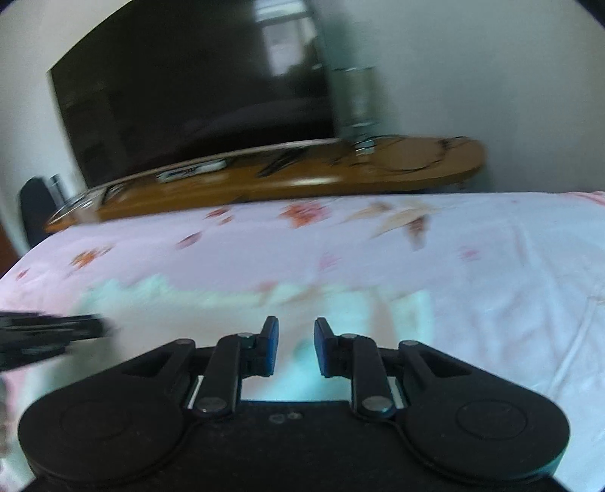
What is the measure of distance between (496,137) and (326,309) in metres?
1.051

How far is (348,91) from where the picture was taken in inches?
30.03

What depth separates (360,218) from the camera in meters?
0.346

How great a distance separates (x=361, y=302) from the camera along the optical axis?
0.228 meters

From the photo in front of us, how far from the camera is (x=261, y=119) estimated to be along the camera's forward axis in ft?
2.509

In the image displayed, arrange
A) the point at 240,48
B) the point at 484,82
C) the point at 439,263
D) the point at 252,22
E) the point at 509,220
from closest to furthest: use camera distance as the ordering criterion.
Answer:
the point at 439,263
the point at 509,220
the point at 252,22
the point at 240,48
the point at 484,82

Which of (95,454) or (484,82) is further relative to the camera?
(484,82)

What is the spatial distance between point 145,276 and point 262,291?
0.573 ft

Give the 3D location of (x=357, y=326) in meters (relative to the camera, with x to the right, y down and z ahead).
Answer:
(0.047, 0.053, 0.208)

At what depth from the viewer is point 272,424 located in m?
0.051

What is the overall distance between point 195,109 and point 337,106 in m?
0.444

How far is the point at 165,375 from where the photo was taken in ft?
0.214

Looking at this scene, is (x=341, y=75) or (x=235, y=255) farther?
(x=341, y=75)

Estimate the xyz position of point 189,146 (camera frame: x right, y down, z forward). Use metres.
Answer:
(-0.360, -0.376, 0.863)

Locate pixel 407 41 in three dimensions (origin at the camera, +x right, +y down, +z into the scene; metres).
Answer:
(0.384, -0.737, 0.699)

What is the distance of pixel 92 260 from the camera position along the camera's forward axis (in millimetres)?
394

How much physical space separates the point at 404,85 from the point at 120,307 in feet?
3.351

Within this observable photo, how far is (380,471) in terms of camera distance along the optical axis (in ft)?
0.123

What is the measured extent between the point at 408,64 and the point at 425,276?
890 millimetres

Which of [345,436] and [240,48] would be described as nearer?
[345,436]

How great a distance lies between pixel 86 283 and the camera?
0.341 meters

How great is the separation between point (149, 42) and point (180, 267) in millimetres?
844

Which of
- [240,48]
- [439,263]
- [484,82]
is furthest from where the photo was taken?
[484,82]
